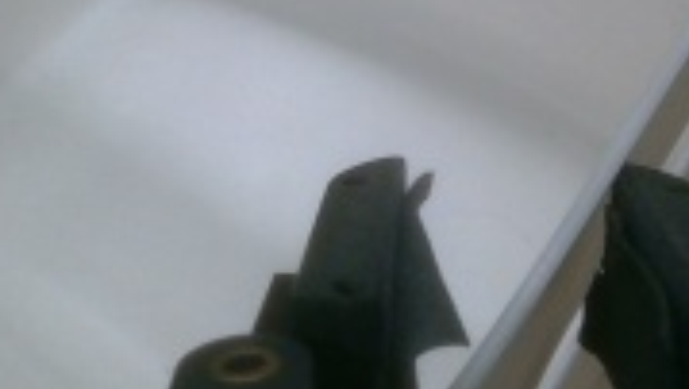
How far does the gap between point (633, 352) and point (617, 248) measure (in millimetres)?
12

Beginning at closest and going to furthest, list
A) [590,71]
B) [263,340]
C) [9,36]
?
[263,340]
[590,71]
[9,36]

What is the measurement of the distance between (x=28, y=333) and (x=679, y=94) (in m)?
0.208

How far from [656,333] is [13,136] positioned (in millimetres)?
274

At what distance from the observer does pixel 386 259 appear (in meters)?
0.080

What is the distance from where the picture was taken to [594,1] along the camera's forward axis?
0.798 feet

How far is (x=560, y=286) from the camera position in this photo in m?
0.098

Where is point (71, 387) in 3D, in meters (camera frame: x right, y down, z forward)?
(-0.076, 0.054, 0.247)

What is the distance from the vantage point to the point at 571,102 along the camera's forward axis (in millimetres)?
263

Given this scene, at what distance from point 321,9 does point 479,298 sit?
0.412 ft

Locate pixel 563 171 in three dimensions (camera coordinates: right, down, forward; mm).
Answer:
(71, -7, 265)

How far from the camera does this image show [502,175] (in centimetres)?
26.8

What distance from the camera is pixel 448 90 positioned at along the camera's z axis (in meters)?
0.285

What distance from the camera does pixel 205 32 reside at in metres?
0.323

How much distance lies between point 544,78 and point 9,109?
0.192 m

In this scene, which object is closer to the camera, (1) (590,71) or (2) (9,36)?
(1) (590,71)

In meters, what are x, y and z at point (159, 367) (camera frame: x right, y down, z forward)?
(-0.052, 0.050, 0.249)

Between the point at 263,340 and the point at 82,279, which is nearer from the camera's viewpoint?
the point at 263,340

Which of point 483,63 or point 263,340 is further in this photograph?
point 483,63

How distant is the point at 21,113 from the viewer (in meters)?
0.314

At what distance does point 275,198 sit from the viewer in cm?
27.6

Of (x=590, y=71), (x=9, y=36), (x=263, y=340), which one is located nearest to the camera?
(x=263, y=340)

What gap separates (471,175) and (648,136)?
161mm
